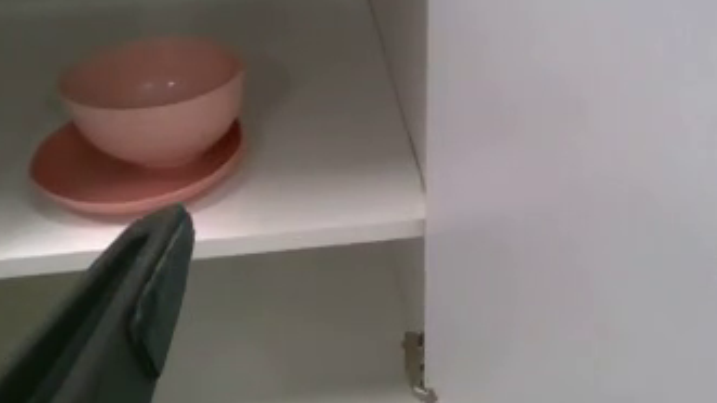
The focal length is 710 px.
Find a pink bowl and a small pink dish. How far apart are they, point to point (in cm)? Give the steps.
Pink bowl: pixel (176, 111), depth ≈ 49.4 cm
Small pink dish: pixel (96, 183), depth ≈ 51.7 cm
Gap across the image ≈ 8.3 cm
Depth gap = 51.7 - 49.4 = 2.3 cm
Total distance = sqrt(gap across the image^2 + depth gap^2) = sqrt(8.3^2 + 2.3^2) = 8.6 cm
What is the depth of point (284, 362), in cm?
74.4
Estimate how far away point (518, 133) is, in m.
0.321
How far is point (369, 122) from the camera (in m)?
0.593
